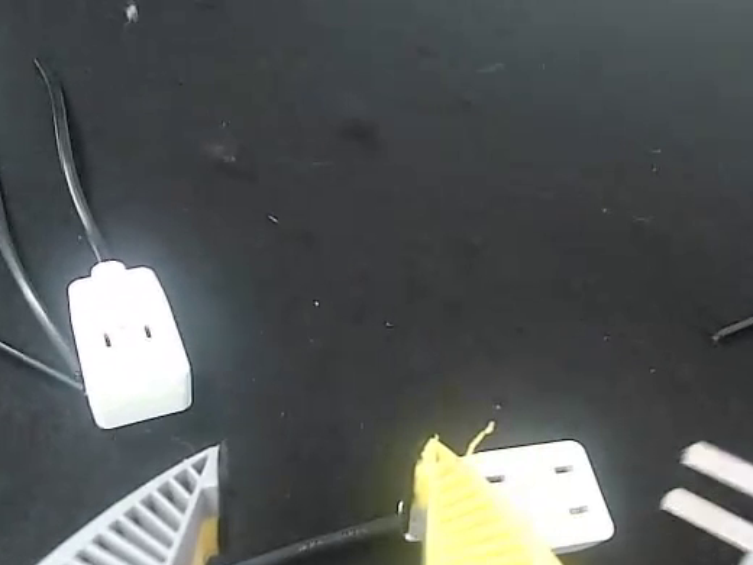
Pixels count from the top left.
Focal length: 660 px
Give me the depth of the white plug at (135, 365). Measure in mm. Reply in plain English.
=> The z-distance from the camera to the white plug at (135, 365) is 187 mm.
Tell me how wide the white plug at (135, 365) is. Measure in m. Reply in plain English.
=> The physical width of the white plug at (135, 365) comes out to 0.028 m.
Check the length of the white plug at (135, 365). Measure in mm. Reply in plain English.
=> The physical length of the white plug at (135, 365) comes to roughly 50 mm.
